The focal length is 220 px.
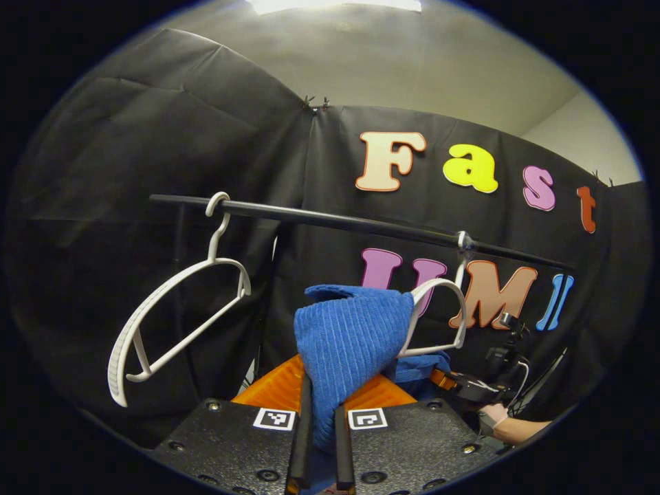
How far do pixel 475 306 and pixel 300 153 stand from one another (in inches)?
37.39

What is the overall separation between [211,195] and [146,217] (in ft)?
0.664

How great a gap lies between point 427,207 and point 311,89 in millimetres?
906

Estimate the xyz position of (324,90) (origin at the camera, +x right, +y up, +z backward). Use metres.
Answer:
(-0.021, 0.926, -0.864)

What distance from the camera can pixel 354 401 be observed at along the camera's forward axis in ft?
0.258

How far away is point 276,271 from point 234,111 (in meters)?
0.684

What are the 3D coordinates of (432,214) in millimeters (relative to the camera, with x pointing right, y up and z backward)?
(357, 132, -698)

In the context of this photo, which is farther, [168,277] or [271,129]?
[271,129]

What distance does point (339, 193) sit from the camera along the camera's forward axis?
800 mm

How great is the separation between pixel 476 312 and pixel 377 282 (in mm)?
399

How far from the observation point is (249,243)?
2.267 feet

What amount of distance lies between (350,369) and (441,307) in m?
0.739

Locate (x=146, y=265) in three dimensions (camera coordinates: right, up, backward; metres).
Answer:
(-0.413, -0.043, -0.368)

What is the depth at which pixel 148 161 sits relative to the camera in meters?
0.317

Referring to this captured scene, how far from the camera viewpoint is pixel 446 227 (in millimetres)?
683

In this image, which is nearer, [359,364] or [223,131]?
[359,364]

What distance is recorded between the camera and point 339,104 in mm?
860

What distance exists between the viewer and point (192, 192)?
1.502ft

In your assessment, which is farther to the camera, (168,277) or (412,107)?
(412,107)

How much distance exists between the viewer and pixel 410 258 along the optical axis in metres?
0.726

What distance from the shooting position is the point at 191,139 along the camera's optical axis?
0.399 meters

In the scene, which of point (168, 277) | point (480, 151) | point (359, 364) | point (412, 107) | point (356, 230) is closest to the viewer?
point (359, 364)

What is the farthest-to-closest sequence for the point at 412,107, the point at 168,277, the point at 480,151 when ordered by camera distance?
1. the point at 412,107
2. the point at 480,151
3. the point at 168,277
